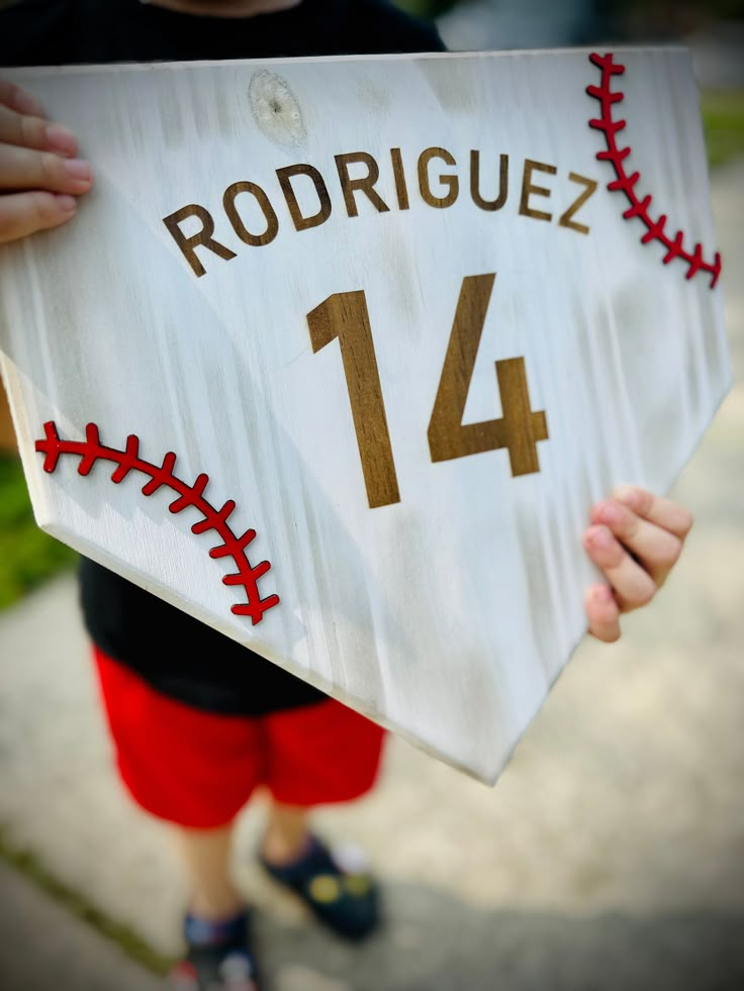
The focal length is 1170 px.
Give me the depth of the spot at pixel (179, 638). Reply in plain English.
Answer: 90.2 centimetres.
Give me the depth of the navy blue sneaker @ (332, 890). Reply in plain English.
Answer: 116.8 centimetres.
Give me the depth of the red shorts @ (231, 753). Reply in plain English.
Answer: 99.9 centimetres.
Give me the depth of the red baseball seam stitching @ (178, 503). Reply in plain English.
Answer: 72.3 centimetres.
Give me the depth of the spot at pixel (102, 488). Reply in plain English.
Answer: 71.2 centimetres.
